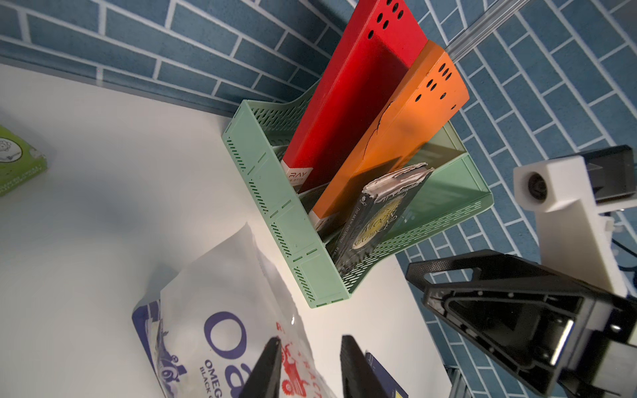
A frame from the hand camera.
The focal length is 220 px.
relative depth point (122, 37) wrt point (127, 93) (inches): -1.7
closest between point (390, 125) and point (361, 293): point (390, 125)
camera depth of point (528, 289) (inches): 5.4
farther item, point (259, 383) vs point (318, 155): point (318, 155)
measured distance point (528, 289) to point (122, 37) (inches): 18.1
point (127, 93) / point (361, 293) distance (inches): 20.4
